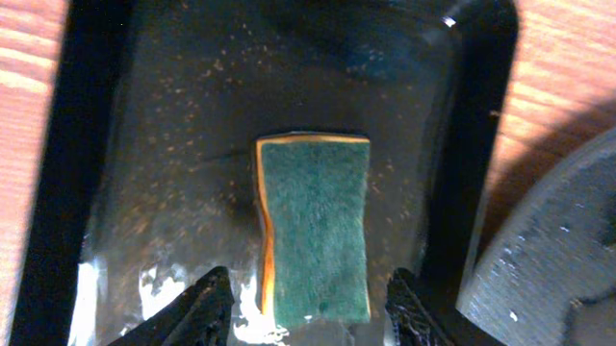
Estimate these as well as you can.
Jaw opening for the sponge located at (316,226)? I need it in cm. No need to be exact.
~5 centimeters
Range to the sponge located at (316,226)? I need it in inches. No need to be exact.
~6 inches
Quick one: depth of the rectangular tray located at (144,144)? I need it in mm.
~158 millimeters
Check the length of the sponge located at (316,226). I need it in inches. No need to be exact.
~3 inches
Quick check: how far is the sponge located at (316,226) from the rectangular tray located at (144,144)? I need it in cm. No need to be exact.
~10 centimeters
